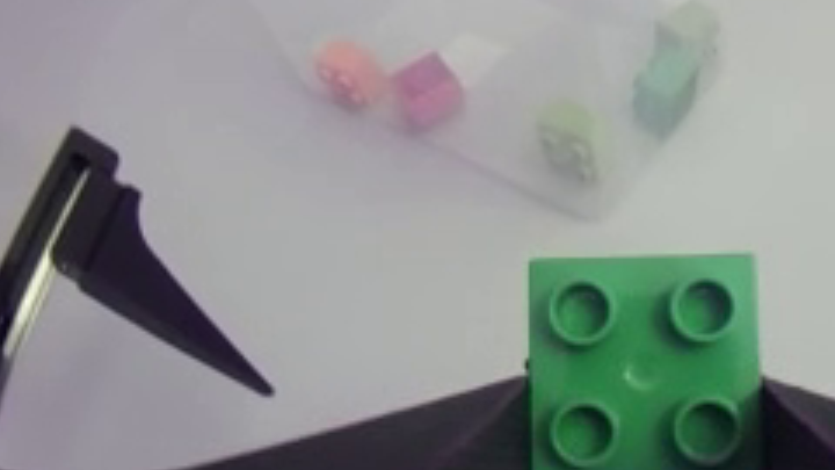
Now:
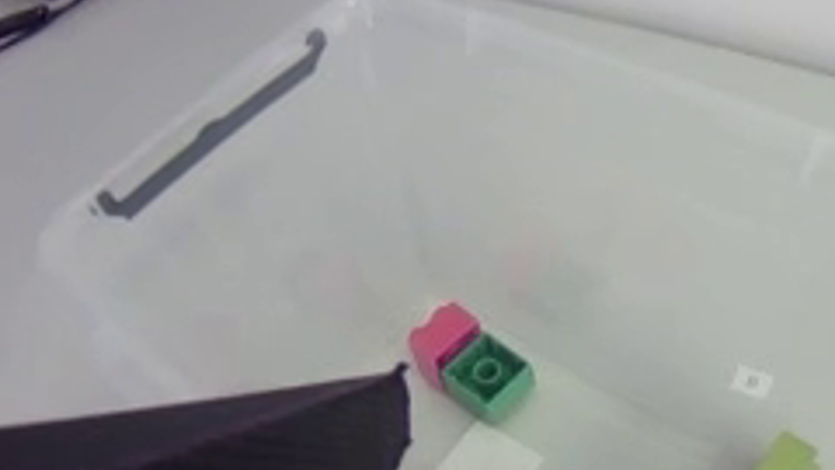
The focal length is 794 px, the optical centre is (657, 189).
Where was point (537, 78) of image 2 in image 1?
out of view
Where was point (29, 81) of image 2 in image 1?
out of view
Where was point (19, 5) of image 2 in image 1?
out of view
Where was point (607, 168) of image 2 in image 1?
out of view
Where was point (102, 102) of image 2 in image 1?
out of view
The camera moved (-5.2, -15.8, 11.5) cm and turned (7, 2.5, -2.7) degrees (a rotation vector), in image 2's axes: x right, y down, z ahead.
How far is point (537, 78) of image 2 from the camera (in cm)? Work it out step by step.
In image 1: out of view, so can't triangulate
Depth by eye ≈ 29.7 cm
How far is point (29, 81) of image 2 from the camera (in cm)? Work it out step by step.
In image 1: out of view, so can't triangulate
Depth by eye ≈ 59.8 cm
